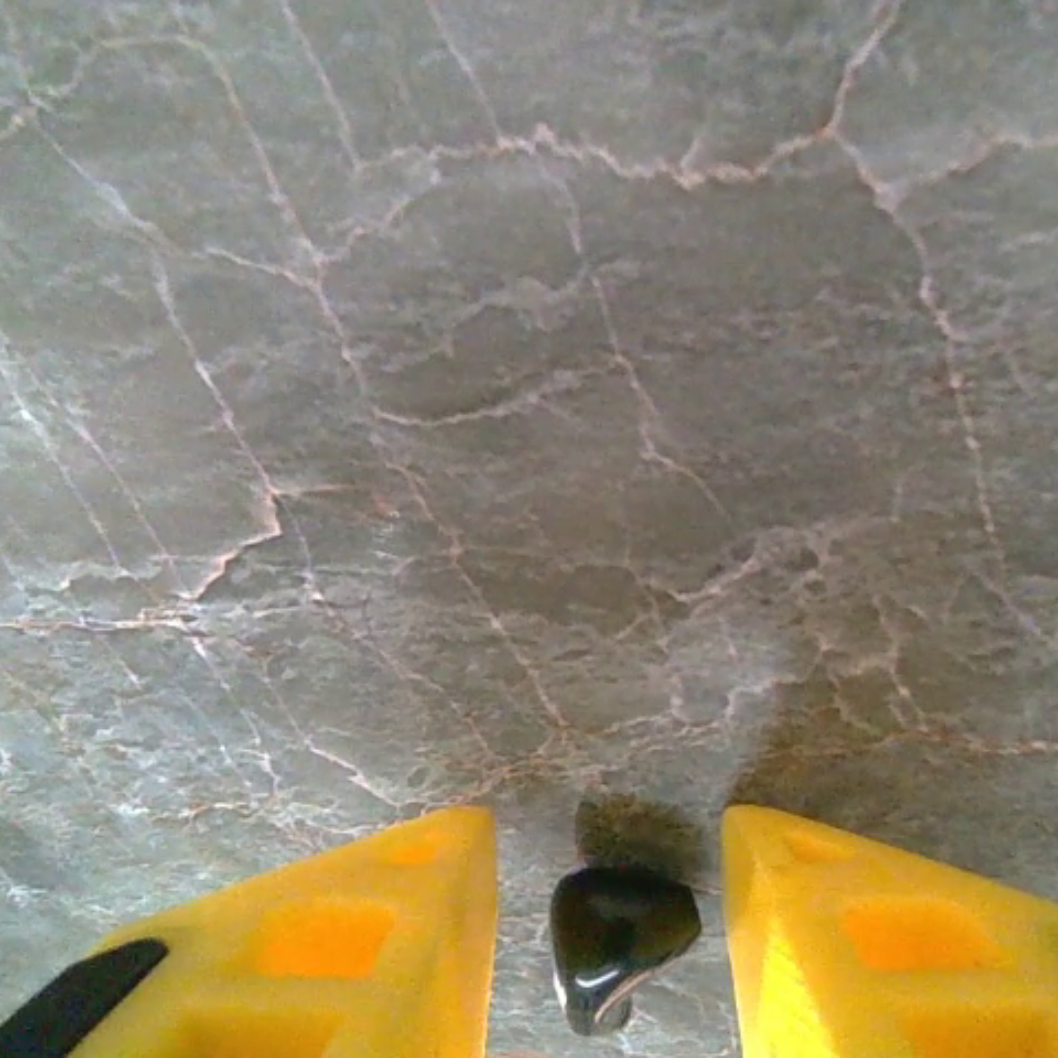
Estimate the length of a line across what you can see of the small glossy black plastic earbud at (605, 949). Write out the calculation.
Actual size ~ 1.6 cm
Opposite edges: (554, 954), (694, 941)
Size in pixels = sqrt((694 - 554)**2 + (954 - 941)**2) = 141 px
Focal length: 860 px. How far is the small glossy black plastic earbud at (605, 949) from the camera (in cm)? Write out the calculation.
Distance from the camera = focal length * actual size / size in pixels = 860 * 1.6 / 141 = 9.8 cm
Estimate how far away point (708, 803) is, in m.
0.089
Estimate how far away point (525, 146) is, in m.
0.060
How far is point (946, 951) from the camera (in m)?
0.070
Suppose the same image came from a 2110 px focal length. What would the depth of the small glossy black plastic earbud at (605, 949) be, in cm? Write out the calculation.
Distance from the camera = focal length * actual size / size in pixels = 2110 * 1.6 / 141 = 23.9 cm
